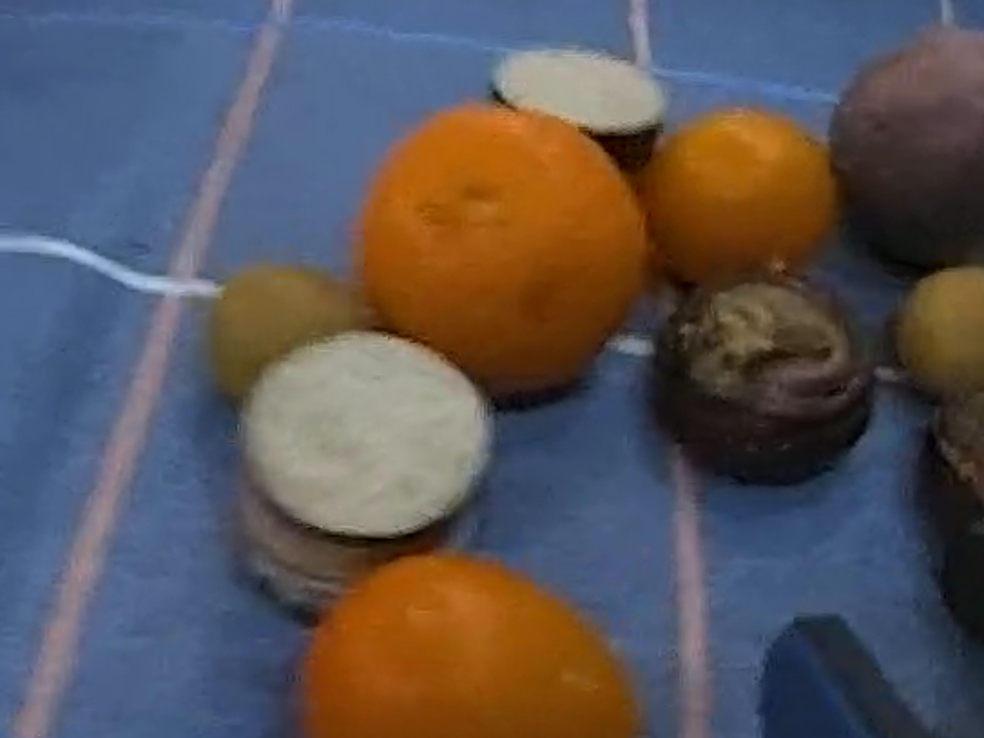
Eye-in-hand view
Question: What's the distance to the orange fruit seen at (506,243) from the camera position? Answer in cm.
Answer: 16.5 cm

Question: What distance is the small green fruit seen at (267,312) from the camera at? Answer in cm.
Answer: 16.9 cm

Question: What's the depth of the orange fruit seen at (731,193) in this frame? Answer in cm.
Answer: 18.7 cm

